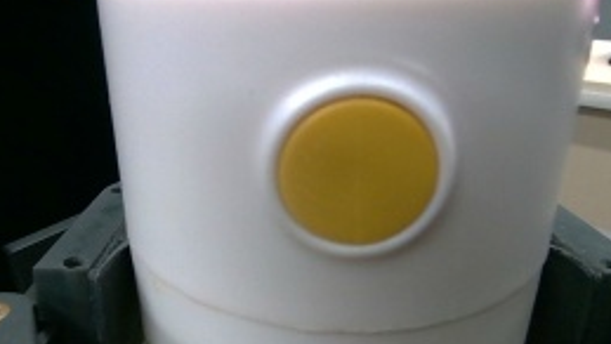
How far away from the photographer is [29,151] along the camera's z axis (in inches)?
44.17

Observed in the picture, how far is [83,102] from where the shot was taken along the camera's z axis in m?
1.189

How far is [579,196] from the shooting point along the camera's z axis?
1.516 meters

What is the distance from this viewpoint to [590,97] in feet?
4.580

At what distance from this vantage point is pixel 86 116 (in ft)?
3.935

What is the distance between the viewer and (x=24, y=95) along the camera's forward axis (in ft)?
3.558

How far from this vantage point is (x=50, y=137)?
3.778ft

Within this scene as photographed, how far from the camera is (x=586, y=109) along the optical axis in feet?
4.663

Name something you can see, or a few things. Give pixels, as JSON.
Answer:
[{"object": "jar", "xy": [336, 220]}]
